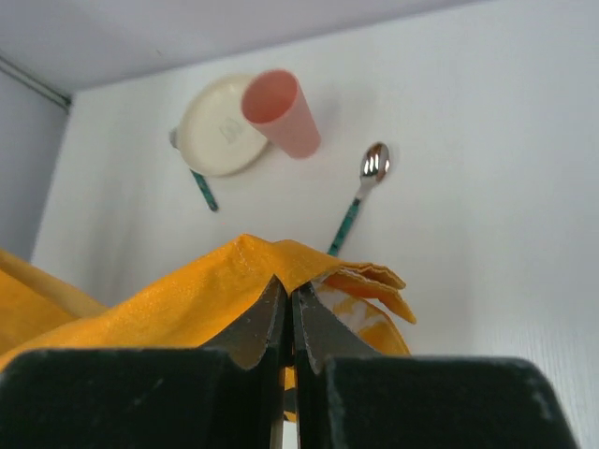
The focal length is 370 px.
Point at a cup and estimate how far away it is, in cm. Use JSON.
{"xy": [275, 108], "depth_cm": 53.4}
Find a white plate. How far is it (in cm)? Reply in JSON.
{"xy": [219, 144], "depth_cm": 65.4}
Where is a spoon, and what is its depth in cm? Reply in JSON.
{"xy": [375, 163], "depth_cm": 52.0}
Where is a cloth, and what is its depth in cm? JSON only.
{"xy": [188, 306], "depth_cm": 18.3}
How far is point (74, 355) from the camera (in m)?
0.034
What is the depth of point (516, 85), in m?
0.496
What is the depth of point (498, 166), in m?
0.476
